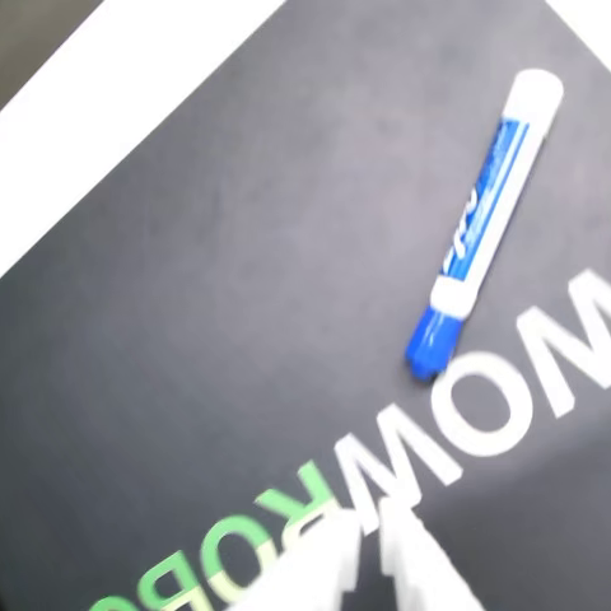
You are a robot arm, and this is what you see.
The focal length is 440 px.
- the marker @ (481, 228) tip-to-tip length: 12.4cm
- gripper opening for the marker @ (481, 228): 1.6cm
